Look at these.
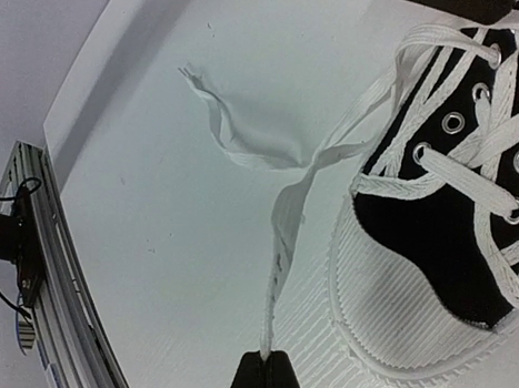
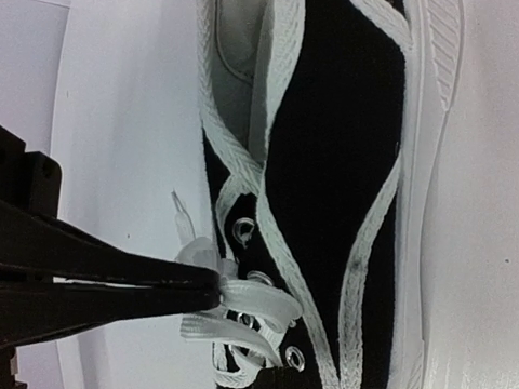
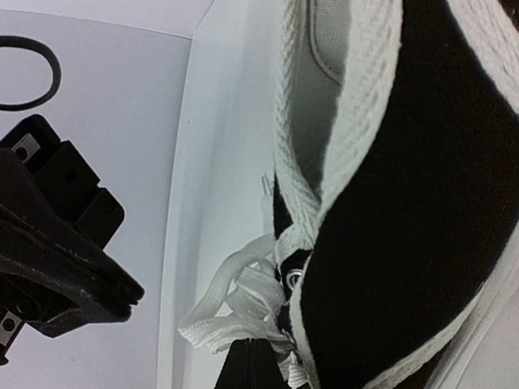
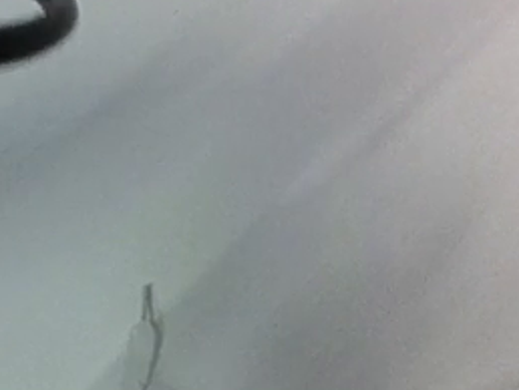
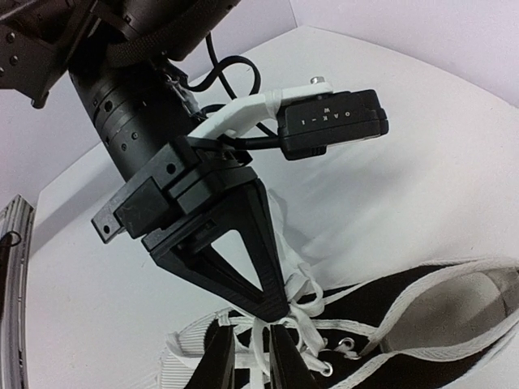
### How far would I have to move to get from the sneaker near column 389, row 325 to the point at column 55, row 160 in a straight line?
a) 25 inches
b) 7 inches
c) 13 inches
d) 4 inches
a)

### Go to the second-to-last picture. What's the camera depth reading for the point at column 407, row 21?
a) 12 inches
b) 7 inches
a)

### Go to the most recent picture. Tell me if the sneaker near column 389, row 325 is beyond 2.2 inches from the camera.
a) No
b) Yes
b)

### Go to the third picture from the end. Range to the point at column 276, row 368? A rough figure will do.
3 inches

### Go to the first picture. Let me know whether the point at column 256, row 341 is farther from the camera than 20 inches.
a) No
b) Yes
a)

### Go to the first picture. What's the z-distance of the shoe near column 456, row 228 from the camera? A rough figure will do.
5 inches

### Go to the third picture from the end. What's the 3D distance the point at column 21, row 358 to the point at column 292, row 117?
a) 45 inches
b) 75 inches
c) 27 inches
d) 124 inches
c)

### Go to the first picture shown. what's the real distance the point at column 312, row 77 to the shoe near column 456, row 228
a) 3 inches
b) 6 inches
b)

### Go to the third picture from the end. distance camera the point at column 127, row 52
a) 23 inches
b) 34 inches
a)

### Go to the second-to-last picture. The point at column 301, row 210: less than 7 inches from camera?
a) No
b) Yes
a)

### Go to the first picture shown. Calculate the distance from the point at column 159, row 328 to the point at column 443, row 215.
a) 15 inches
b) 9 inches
b)

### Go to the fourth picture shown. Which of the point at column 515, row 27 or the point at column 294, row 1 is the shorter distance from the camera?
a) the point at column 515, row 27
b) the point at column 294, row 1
a)

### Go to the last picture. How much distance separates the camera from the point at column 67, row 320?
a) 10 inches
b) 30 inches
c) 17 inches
a)

